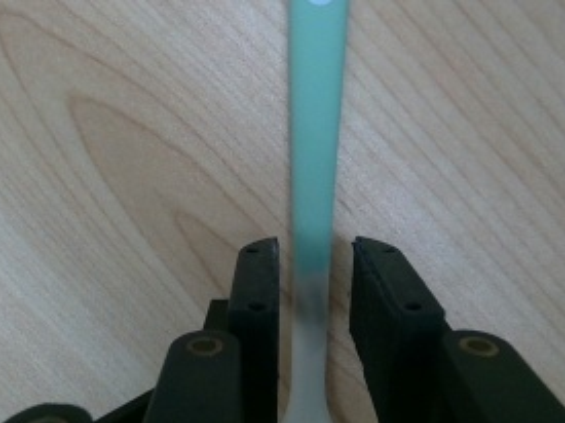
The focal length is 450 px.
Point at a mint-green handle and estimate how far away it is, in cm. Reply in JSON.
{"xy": [317, 21], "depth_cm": 10.9}
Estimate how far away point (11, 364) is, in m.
0.120
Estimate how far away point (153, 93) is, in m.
0.114
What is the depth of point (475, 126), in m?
0.116
